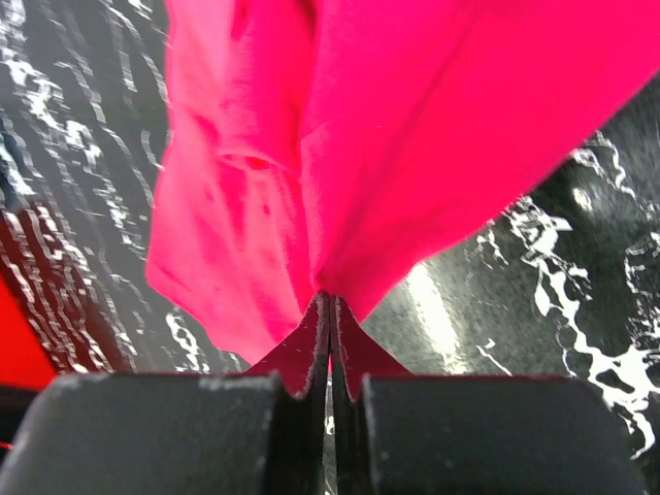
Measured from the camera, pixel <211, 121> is 251mm away.
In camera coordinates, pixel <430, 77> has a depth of 172mm.
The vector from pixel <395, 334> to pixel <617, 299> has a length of 123mm.
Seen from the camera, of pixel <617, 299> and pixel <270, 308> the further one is pixel <270, 308>.
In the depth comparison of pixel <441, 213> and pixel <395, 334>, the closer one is pixel <441, 213>.
